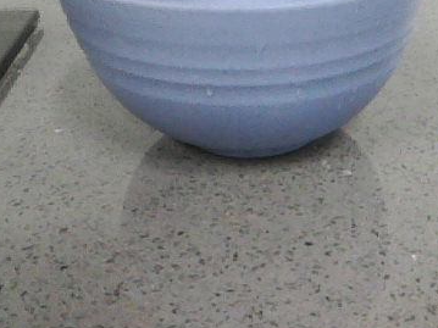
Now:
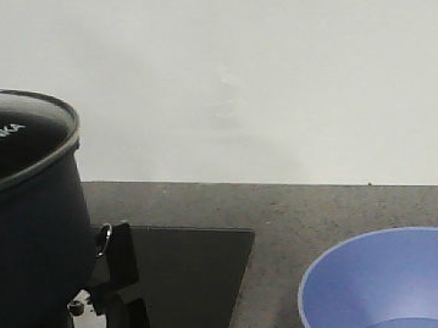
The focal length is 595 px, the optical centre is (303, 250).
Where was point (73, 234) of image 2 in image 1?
out of view
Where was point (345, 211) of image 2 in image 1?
out of view
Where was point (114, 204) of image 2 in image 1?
out of view
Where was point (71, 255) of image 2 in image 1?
out of view
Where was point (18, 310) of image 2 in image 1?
out of view
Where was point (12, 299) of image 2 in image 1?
out of view
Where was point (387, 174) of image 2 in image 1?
out of view
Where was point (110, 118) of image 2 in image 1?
out of view
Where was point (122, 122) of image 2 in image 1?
out of view
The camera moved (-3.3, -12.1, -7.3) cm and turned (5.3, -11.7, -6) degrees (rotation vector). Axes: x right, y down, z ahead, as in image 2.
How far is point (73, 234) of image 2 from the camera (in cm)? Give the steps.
Same point in image 1: out of view, so can't triangulate
Estimated depth: about 31.0 cm
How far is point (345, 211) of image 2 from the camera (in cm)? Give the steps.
Same point in image 1: out of view, so can't triangulate
Estimated depth: about 56.2 cm
